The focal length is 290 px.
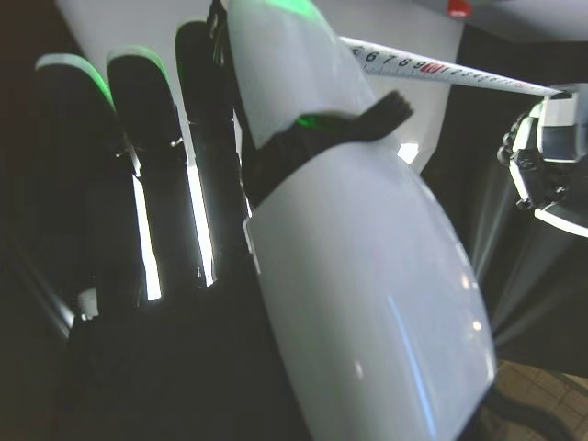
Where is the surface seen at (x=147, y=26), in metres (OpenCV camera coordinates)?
(-0.123, -0.173, 0.231)

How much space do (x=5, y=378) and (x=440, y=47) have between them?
25.91 inches

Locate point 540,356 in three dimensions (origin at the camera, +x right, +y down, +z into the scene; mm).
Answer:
(565, 277, 645)

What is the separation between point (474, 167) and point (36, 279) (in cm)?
71.3

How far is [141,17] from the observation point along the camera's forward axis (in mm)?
226

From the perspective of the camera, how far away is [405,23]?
0.337 m

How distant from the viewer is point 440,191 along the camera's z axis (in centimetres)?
61.9

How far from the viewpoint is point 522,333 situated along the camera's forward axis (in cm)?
65.8

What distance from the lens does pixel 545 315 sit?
0.642m

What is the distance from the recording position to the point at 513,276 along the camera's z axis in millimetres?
641

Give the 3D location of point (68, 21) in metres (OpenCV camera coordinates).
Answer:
(-0.174, -0.164, 0.209)

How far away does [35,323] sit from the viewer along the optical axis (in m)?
0.301

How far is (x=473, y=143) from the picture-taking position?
555mm

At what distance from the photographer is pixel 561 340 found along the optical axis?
633 millimetres
